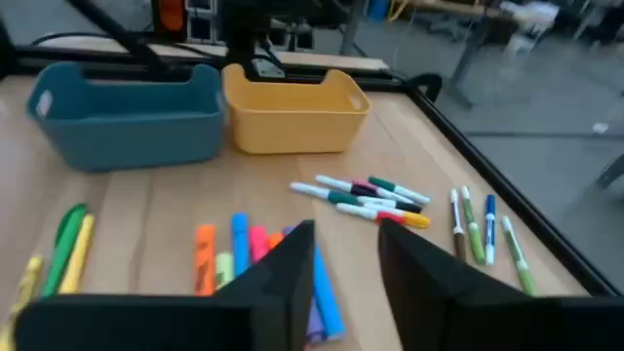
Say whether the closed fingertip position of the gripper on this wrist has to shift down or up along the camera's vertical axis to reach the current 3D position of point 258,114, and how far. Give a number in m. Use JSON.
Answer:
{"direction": "up", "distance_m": 0.097}

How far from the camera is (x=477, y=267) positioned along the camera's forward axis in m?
0.370

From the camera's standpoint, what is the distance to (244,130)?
414 millimetres

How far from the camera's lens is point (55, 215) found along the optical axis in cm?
32.0

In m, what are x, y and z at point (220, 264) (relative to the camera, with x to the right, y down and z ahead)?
(-0.088, 0.083, 0.296)

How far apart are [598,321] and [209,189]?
1.268 feet

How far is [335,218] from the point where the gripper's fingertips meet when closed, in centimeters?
28.2

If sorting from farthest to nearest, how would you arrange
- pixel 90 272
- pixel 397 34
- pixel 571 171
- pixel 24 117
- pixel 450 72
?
1. pixel 397 34
2. pixel 450 72
3. pixel 571 171
4. pixel 24 117
5. pixel 90 272

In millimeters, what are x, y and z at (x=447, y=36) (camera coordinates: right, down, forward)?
(1779, -1875, 4142)

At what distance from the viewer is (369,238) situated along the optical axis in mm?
375

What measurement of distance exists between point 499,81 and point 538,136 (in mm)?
1059

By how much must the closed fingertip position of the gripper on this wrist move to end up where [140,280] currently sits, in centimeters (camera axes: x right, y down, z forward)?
(-17.0, 7.7, 17.8)

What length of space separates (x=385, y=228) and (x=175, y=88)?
45.0cm

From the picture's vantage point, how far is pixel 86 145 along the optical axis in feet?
1.112

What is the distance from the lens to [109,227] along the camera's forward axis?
0.322 m

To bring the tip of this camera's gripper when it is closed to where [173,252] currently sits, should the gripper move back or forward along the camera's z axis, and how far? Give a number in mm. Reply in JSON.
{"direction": "forward", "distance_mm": 205}

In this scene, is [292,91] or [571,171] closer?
[292,91]

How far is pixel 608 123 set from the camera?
3.085 metres

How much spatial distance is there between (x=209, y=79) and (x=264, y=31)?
163 mm

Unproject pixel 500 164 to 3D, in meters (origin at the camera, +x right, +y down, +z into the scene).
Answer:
(1.310, -0.090, 2.177)

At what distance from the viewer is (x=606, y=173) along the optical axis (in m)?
2.300

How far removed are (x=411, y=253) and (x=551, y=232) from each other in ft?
1.498

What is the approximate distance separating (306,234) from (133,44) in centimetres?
54.9

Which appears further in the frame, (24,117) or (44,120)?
(24,117)

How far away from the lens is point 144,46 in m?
0.507

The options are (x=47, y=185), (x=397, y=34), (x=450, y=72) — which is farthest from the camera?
(x=397, y=34)

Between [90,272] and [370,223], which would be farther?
[370,223]
